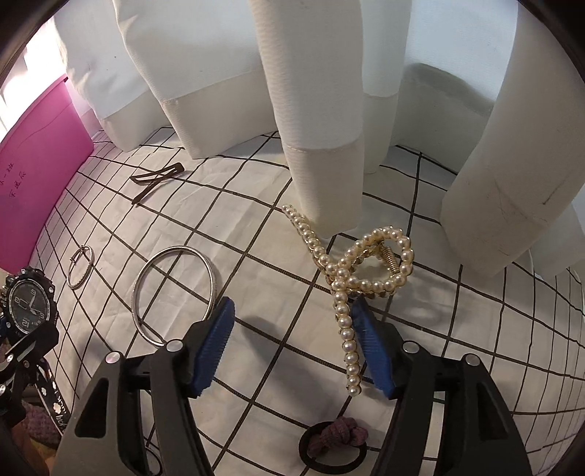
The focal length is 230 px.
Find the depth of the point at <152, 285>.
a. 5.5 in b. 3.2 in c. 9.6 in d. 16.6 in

a

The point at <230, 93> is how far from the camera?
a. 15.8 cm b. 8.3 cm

a

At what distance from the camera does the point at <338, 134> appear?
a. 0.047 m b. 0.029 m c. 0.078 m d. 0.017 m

c

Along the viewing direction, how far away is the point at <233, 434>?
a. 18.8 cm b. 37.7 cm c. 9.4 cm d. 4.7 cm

c

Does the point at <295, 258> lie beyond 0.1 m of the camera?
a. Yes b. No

a

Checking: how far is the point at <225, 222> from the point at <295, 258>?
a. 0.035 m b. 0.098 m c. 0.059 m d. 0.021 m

c

